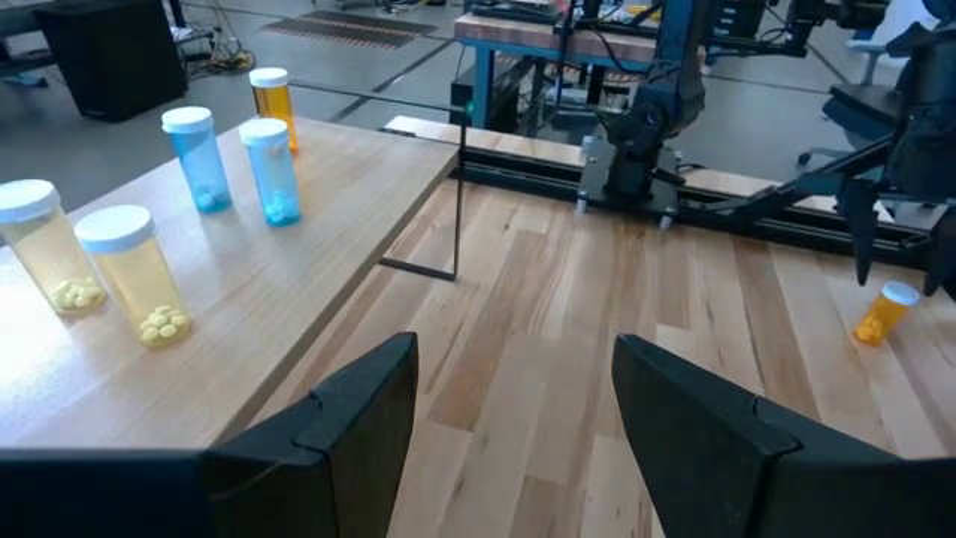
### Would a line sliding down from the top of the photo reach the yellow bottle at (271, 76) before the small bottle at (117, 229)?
Yes.

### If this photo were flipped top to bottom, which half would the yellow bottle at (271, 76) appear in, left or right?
Left.

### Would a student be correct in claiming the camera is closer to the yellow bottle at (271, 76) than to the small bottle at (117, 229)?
No.

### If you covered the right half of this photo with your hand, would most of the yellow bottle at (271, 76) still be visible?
Yes.

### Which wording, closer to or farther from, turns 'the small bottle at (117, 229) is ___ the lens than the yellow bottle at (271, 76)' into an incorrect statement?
Farther from.

